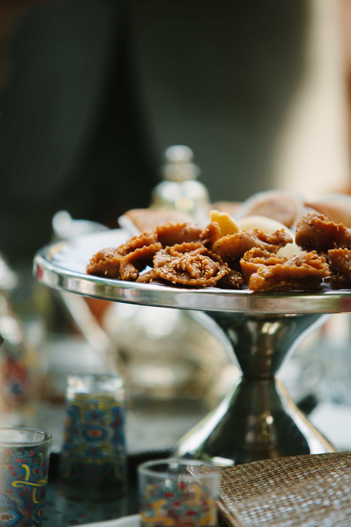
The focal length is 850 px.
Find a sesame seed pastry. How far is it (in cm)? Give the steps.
Position in the image: (291, 274)
Endpoints: (248, 283), (327, 265)
Size in the image = √((327 - 248)² + (283 - 265)²) = 81 px
Real size ≈ 5.1 cm
Distance from the camera = focal length · real size / size in the image = 850 · 5.1 / 81 = 53.5 cm
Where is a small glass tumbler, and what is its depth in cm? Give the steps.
Position in the image: (95, 438)
Endpoints: (92, 499), (96, 374)
Size in the image = √((96 - 92)² + (499 - 374)²) = 125 px
Real size ≈ 10.2 cm
Distance from the camera = focal length · real size / size in the image = 850 · 10.2 / 125 = 69.4 cm
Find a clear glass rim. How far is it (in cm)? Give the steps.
Position in the image: (175, 476)
Endpoints: (138, 468), (219, 469)
Size in the image = √((219 - 138)² + (469 - 468)²) = 81 px
Real size ≈ 4.9 cm
Distance from the camera = focal length · real size / size in the image = 850 · 4.9 / 81 = 51.4 cm
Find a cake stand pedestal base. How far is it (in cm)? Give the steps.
Position in the image: (257, 395)
Endpoints: (241, 461), (276, 314)
Size in the image = √((276 - 241)² + (461 - 314)²) = 151 px
Real size ≈ 11.7 cm
Distance from the camera = focal length · real size / size in the image = 850 · 11.7 / 151 = 65.9 cm
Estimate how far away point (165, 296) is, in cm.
54.2
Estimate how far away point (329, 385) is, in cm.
94.0
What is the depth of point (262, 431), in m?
0.656
